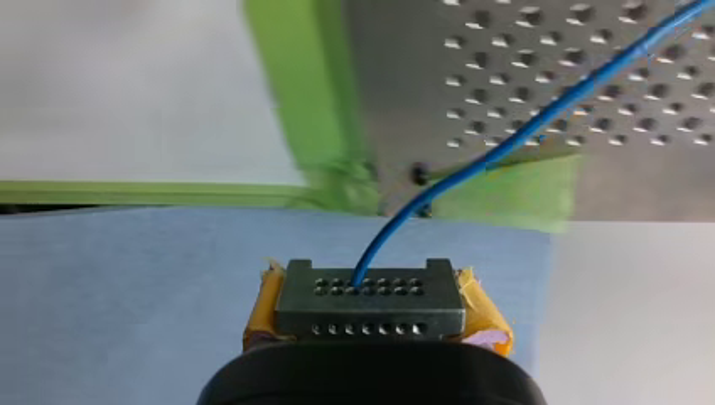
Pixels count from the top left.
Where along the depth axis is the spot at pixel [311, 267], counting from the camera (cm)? 12.9 centimeters
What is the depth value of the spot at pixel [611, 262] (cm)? 39.6 centimeters
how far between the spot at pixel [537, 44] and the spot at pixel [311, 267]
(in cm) 15.6 centimeters
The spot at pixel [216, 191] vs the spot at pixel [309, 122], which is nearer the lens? the spot at pixel [309, 122]
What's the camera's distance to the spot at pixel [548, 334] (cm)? 49.2 centimeters
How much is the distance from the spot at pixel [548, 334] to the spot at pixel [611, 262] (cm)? 12.4 centimeters
